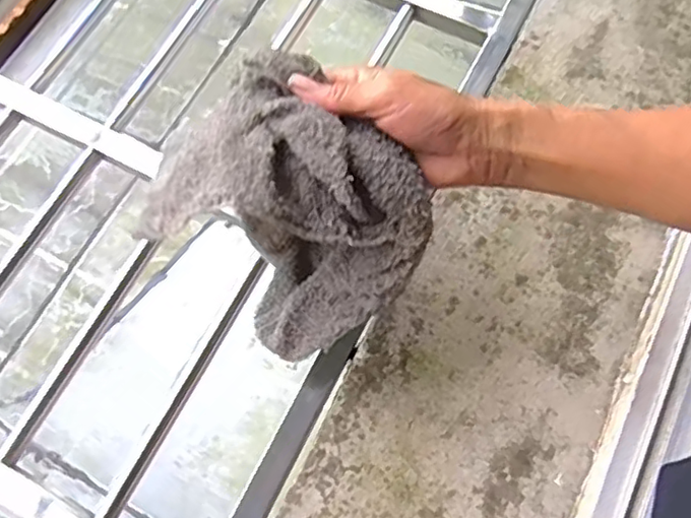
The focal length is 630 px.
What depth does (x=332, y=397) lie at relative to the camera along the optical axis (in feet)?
1.625

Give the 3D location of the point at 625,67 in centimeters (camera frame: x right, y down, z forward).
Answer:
(26.7, -18.2, 60.0)

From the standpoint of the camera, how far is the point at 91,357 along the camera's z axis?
8.259 ft

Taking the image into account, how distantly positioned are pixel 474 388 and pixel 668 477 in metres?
0.152

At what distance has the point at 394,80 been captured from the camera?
1.157ft

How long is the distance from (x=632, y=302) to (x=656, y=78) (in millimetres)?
230

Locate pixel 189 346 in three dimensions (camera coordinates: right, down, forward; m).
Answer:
(-0.659, 0.372, 2.663)

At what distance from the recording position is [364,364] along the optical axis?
50.0cm

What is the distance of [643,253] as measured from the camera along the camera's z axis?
52.7 centimetres

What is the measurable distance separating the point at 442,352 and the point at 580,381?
0.108 m

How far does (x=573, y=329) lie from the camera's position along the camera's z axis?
1.658 ft

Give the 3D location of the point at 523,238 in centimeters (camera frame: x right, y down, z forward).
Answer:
(15.2, -1.8, 53.8)

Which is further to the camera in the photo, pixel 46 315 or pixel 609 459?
pixel 46 315

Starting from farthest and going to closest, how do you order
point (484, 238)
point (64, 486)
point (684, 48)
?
point (64, 486) → point (684, 48) → point (484, 238)

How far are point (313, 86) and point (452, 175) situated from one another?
97 mm

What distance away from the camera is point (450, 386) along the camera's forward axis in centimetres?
49.2

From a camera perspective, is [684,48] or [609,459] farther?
[684,48]

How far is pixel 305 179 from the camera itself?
0.360 metres

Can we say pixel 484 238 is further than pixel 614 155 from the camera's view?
Yes

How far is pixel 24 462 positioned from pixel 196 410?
25.42 inches

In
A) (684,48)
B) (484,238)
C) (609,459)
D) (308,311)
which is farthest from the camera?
(684,48)

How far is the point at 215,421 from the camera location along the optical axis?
2.329 m

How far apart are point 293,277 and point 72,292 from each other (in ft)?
8.234
